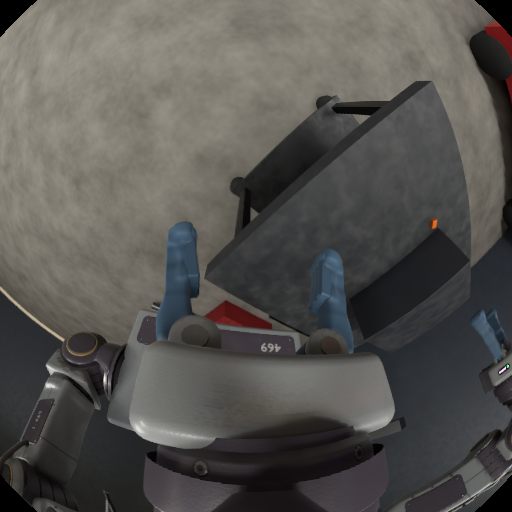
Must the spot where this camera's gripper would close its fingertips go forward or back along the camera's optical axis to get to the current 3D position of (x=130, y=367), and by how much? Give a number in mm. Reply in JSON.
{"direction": "forward", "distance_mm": 103}

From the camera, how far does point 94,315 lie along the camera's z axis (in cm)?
206.7

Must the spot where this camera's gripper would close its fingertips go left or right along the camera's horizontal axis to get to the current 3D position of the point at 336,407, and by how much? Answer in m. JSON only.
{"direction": "right", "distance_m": 0.019}

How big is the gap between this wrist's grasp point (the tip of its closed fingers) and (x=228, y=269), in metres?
0.405

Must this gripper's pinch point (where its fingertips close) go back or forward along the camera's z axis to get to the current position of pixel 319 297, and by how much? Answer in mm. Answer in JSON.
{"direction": "back", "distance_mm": 28}

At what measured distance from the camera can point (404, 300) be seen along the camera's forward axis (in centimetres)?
44.7

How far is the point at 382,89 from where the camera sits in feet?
2.359

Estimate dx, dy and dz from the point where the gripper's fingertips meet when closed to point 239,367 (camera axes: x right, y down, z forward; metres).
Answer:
(-0.005, 0.031, -0.080)

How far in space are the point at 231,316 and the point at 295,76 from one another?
177.9cm

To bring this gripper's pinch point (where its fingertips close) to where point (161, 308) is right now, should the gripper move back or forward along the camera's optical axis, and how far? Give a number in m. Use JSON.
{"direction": "back", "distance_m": 0.055}

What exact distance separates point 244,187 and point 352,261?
2.339ft

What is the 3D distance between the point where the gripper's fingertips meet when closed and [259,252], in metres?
0.364

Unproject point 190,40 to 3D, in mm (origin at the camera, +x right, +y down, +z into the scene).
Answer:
(-336, -1106, 574)

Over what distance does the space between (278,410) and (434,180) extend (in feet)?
1.947

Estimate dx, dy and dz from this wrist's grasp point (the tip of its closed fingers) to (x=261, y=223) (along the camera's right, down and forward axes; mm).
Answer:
(11, -67, 320)

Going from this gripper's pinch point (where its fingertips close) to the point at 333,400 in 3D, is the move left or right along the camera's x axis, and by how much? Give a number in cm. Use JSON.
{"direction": "right", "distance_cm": 1.8}

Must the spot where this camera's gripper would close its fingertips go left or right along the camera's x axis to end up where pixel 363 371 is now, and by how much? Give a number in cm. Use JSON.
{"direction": "right", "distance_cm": 3.0}

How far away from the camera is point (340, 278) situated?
107 millimetres

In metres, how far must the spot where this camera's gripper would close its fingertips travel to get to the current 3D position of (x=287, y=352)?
0.259

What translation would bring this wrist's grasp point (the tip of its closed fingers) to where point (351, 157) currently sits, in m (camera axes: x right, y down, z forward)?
(0.189, -0.192, 0.218)
